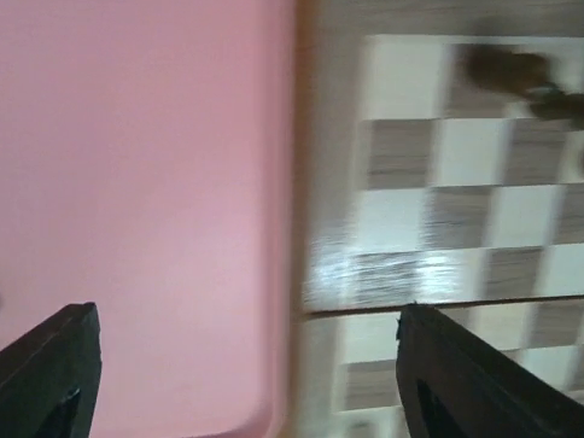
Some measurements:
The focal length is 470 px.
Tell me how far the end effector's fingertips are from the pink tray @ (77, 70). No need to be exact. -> 138 mm
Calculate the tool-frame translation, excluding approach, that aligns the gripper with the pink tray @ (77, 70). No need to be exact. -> left: 70 mm and up: 25 mm
